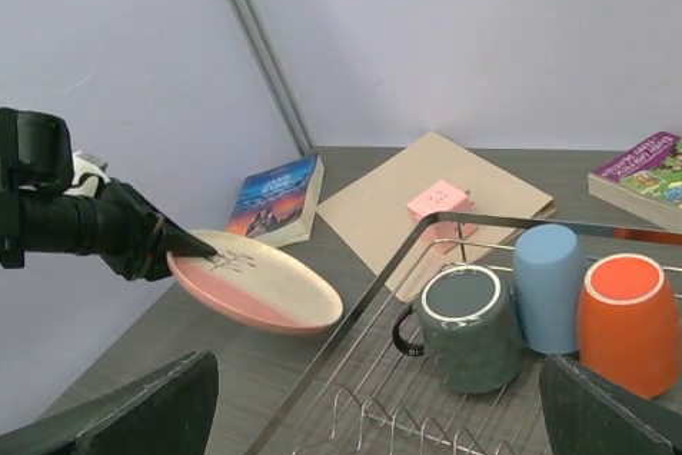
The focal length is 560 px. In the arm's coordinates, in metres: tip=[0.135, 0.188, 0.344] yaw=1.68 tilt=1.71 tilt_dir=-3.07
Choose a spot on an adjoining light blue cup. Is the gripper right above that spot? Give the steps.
Adjoining light blue cup: at (548, 261)
Spot straight below the gripper: below the image
Offset right in the image ≈ 0.073 m
Offset up in the image ≈ 0.269 m
Image right, in the arm's axes = (cos(yaw), sin(yaw)) = (cos(1.68), sin(1.68)) = (-0.109, 0.994)
Image up, in the arm's axes = (-sin(yaw), cos(yaw)) = (-0.994, -0.109)
Move = offset right × image right + offset up × image up = 0.073 × (-0.109, 0.994) + 0.269 × (-0.994, -0.109) = (-0.275, 0.043) m
New position = tip + move = (0.135, 0.188) + (-0.275, 0.043) = (-0.140, 0.231) m
Distance to move = √((-0.275)² + 0.043²) = 0.278 m
Lined up (within 0.02 m)? 0.278 ≥ 0.02, so no
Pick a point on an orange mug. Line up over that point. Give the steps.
Orange mug: at (628, 302)
Spot straight below the gripper: below the image
Offset right in the image ≈ 0.117 m
Offset up in the image ≈ 0.204 m
Image right, in the arm's axes = (cos(yaw), sin(yaw)) = (cos(1.68), sin(1.68)) = (-0.109, 0.994)
Image up, in the arm's axes = (-sin(yaw), cos(yaw)) = (-0.994, -0.109)
Move = offset right × image right + offset up × image up = 0.117 × (-0.109, 0.994) + 0.204 × (-0.994, -0.109) = (-0.216, 0.094) m
New position = tip + move = (0.135, 0.188) + (-0.216, 0.094) = (-0.081, 0.282) m
Distance to move = √((-0.216)² + 0.094²) = 0.236 m
Lined up already (within 0.02 m)? 0.236 ≥ 0.02, so no
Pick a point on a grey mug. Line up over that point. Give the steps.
Grey mug: at (465, 309)
Spot straight below the gripper: below the image
Offset right in the image ≈ -0.003 m
Offset up in the image ≈ 0.249 m
Image right, in the arm's axes = (cos(yaw), sin(yaw)) = (cos(1.68), sin(1.68)) = (-0.109, 0.994)
Image up, in the arm's axes = (-sin(yaw), cos(yaw)) = (-0.994, -0.109)
Move = offset right × image right + offset up × image up = -0.003 × (-0.109, 0.994) + 0.249 × (-0.994, -0.109) = (-0.247, -0.030) m
New position = tip + move = (0.135, 0.188) + (-0.247, -0.030) = (-0.112, 0.158) m
Distance to move = √((-0.247)² + (-0.030)²) = 0.249 m
Lined up already (within 0.02 m)? 0.249 ≥ 0.02, so no
